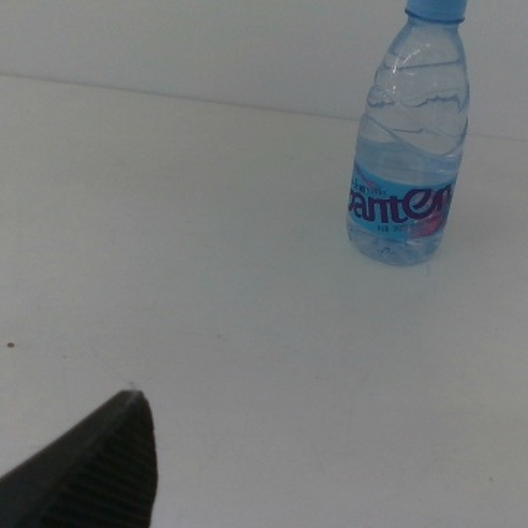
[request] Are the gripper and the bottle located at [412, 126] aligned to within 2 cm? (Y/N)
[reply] N.
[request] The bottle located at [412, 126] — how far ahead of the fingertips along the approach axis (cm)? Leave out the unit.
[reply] 28.9
